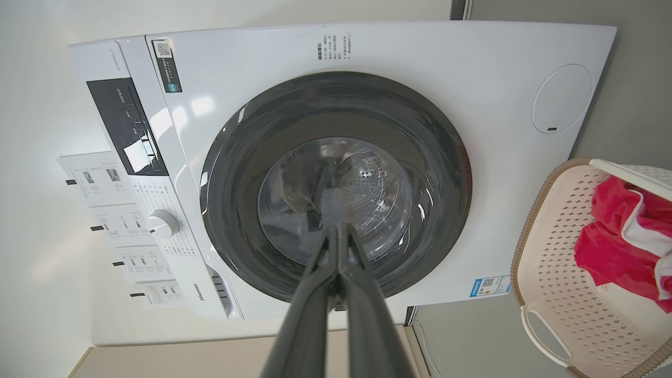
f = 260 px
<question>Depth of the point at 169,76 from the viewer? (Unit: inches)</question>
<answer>Approximately 14.2 inches.</answer>
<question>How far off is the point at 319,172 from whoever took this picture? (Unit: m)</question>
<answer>Somewhere near 0.477 metres.</answer>
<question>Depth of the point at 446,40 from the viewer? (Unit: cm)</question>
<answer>Roughly 34.2 centimetres.</answer>
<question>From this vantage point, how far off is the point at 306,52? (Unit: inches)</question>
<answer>Looks like 13.6 inches.</answer>
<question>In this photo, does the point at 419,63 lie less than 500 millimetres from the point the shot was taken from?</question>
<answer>yes</answer>
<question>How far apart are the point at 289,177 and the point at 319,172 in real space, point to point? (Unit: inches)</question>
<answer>2.2 inches</answer>
